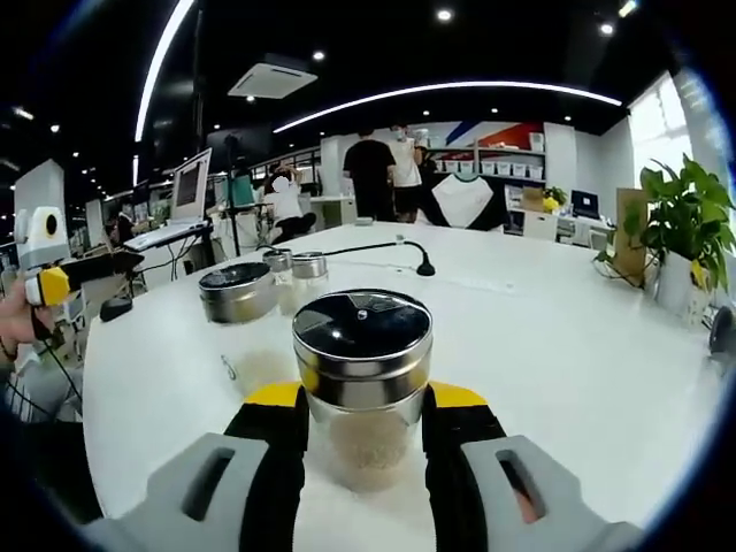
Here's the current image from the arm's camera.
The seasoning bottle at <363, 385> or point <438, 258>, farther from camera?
point <438, 258>
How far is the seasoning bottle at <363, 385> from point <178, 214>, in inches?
38.1 inches
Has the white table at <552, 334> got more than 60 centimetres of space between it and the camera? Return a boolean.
false
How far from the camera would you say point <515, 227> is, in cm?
278.3 centimetres
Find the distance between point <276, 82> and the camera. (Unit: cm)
220.7 centimetres
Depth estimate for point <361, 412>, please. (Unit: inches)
3.0 inches
